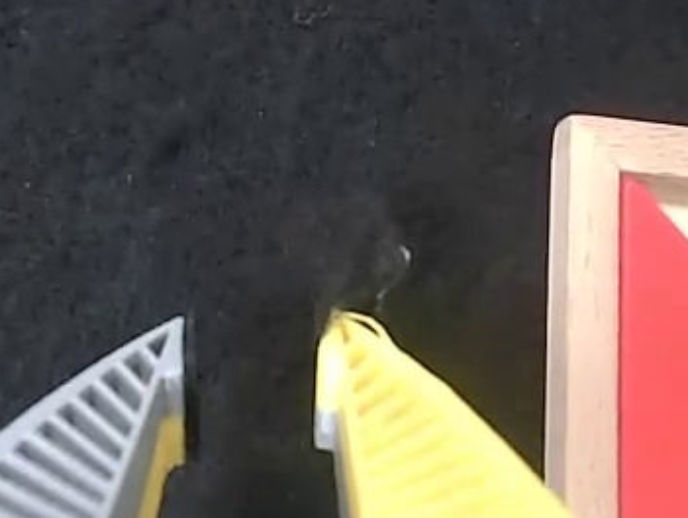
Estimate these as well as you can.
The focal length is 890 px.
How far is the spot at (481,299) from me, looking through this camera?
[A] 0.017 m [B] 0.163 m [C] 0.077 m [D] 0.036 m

B

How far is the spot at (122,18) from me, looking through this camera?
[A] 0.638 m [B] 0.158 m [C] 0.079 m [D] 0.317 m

B

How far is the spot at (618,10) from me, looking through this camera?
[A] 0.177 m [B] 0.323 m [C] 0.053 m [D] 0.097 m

A

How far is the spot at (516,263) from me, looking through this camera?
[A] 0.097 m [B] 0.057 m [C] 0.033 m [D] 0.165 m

D

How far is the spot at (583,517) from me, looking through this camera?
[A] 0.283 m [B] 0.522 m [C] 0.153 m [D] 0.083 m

C

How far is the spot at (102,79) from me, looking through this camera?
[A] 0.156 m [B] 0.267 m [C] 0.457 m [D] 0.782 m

A

